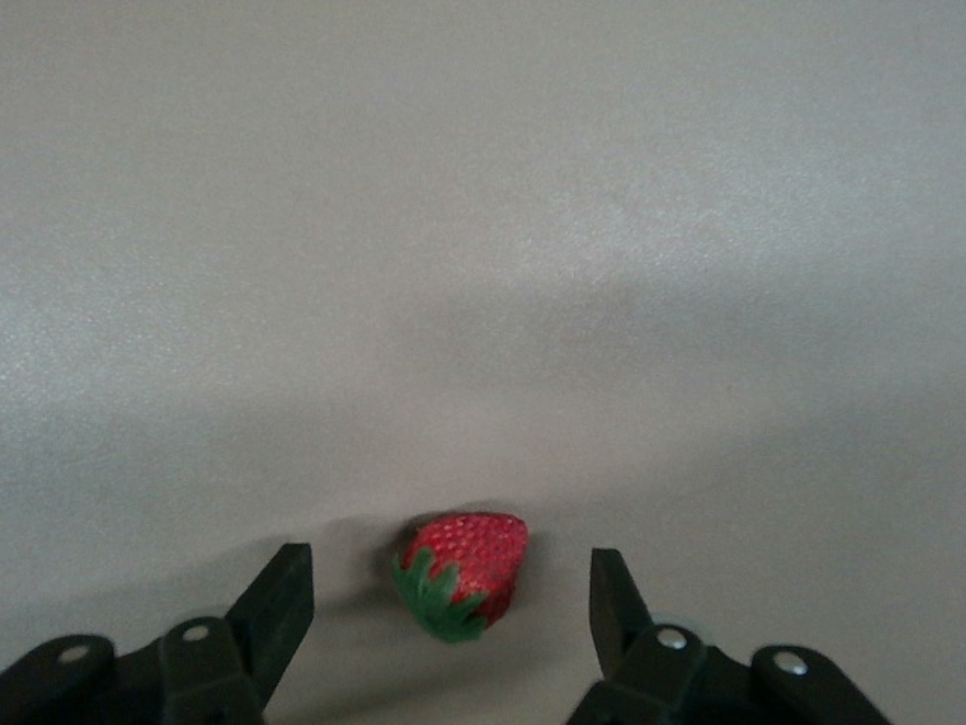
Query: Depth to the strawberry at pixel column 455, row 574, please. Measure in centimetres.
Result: ~14.8 cm
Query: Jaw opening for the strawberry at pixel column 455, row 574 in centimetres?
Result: ~3.2 cm
